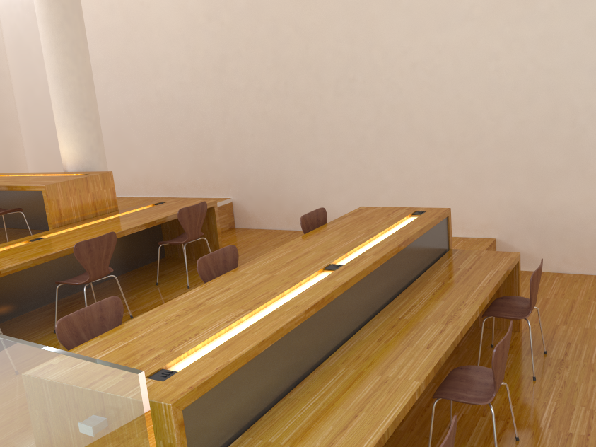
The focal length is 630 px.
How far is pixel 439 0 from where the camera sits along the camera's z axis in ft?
19.2

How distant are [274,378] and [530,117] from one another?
4.05m

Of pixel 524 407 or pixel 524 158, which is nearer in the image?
pixel 524 407

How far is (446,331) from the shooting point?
3.27 meters

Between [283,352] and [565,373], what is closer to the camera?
[283,352]

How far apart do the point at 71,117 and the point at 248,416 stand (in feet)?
15.0

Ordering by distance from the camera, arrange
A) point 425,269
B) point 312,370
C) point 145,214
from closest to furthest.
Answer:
point 312,370
point 425,269
point 145,214

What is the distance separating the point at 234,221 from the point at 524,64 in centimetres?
377

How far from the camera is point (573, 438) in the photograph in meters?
3.25

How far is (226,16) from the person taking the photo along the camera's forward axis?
7.07 meters

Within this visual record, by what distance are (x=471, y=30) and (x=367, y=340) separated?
3.68 metres

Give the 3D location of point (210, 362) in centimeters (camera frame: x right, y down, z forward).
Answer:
(-34, 54, 243)

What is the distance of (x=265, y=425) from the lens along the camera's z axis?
2.54 metres

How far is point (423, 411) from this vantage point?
366 centimetres

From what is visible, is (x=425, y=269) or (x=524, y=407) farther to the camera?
(x=425, y=269)

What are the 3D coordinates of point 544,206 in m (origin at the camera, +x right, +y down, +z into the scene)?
(2.31, -0.16, 5.78)

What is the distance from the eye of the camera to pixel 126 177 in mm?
8436

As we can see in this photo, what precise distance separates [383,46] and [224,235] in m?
2.79

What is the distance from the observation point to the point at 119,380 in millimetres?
2065

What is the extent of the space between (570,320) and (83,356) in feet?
12.5

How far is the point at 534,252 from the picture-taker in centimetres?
593

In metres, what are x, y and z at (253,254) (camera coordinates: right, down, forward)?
(-0.45, 0.31, 6.37)

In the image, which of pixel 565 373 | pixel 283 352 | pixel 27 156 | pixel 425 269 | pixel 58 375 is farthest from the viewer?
pixel 27 156
